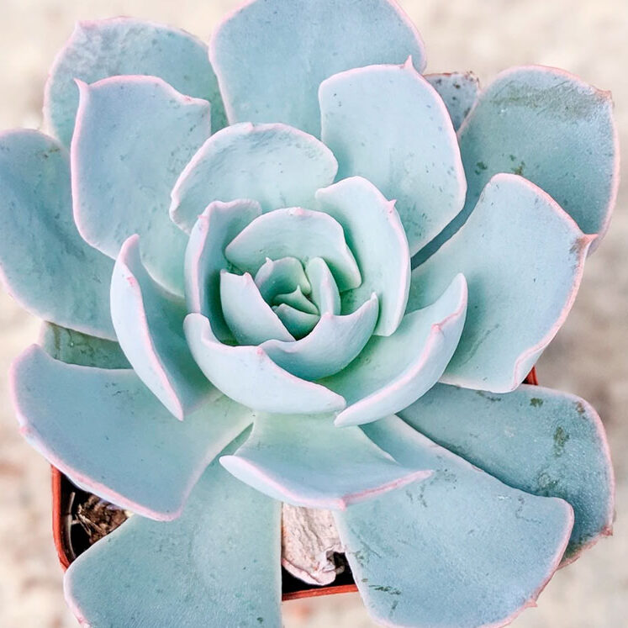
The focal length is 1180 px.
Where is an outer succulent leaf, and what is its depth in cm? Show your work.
Pixel: (118, 432)
Endpoints: (12, 390), (205, 466)
Span in pixels = sqrt((205 - 12)**2 + (466 - 390)**2) = 207 px
Actual span ~ 3.1 cm
Depth = focal length * actual span / span in pixels = 1180 * 3.1 / 207 = 17.7 cm
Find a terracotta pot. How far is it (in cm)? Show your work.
Pixel: (81, 543)
Endpoints: (55, 526), (535, 382)
Span in pixels = sqrt((535 - 55)**2 + (526 - 382)**2) = 501 px
Actual span ~ 9.2 cm
Depth = focal length * actual span / span in pixels = 1180 * 9.2 / 501 = 21.7 cm
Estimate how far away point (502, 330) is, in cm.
18.5
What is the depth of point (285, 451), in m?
0.184
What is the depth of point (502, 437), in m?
0.198
